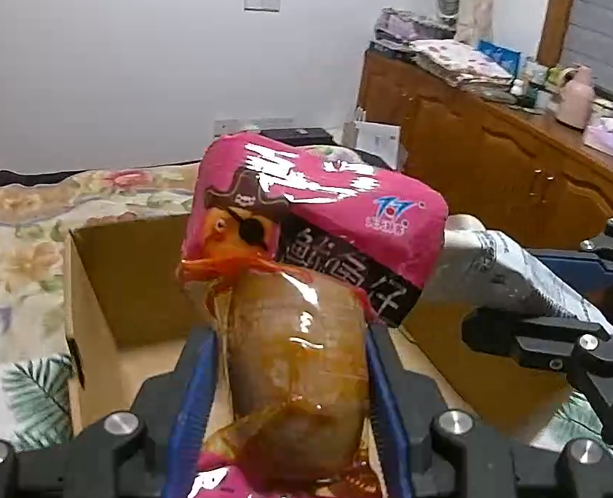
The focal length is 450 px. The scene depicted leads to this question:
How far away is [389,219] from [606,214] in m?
1.400

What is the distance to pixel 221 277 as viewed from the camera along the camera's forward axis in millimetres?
117

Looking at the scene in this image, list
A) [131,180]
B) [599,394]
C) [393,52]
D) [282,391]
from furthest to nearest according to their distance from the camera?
1. [393,52]
2. [131,180]
3. [599,394]
4. [282,391]

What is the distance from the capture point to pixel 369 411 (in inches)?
4.03

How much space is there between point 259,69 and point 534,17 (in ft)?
4.249

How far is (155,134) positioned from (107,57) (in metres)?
0.428

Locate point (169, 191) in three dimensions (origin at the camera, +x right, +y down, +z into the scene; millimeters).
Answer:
(-358, -147, 1125)

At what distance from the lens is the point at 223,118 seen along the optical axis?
2.004 m

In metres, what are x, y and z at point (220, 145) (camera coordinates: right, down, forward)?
(-0.025, -0.031, 0.128)

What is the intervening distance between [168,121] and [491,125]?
4.486 ft

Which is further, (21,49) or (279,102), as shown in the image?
(279,102)

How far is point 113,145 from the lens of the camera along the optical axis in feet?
5.973

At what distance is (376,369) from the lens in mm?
101

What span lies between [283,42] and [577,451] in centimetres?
209.3

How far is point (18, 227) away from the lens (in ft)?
2.909

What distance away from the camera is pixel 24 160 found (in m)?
1.638

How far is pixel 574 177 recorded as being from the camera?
4.144 ft

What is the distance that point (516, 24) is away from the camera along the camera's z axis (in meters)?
1.705

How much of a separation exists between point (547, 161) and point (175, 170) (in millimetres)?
1206

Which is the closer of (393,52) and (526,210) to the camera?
(526,210)

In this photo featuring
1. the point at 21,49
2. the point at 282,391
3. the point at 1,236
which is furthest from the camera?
the point at 21,49

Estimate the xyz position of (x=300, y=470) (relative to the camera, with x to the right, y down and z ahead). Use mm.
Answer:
(-1, 50, 93)

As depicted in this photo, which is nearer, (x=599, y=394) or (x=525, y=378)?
(x=599, y=394)
